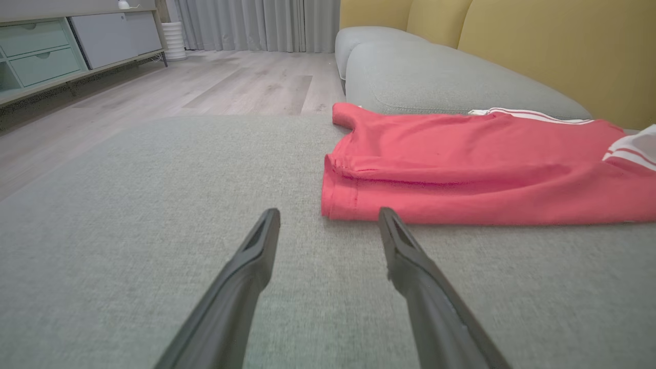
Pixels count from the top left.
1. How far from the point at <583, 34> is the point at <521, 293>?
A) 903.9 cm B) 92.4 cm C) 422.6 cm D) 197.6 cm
B
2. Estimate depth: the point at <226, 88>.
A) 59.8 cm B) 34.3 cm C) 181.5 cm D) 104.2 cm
C
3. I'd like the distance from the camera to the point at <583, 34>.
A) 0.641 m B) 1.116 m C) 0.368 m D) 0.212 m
A
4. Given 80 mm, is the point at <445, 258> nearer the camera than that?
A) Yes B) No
B
